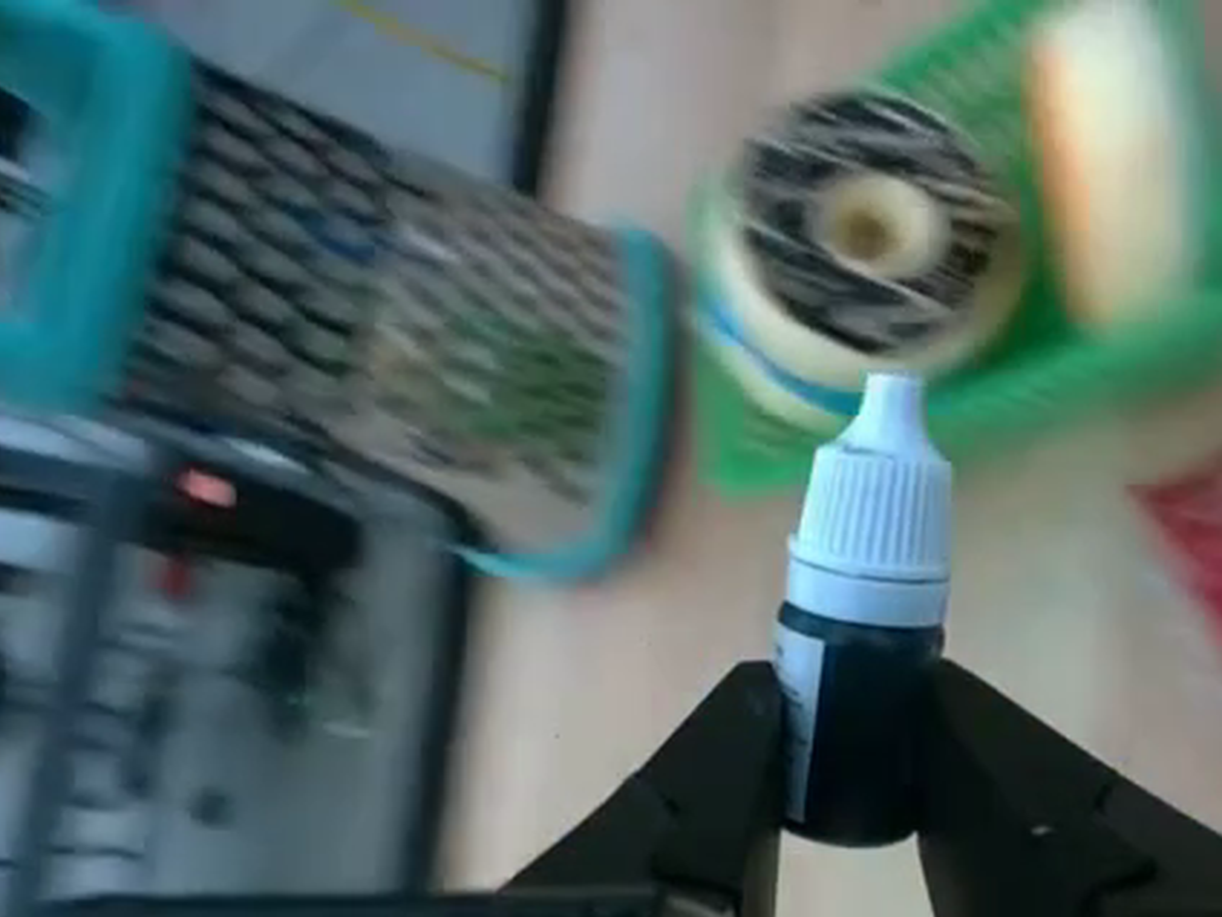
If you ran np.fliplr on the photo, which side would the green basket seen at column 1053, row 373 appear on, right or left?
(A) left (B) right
A
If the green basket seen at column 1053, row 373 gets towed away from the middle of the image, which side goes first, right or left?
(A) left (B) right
B
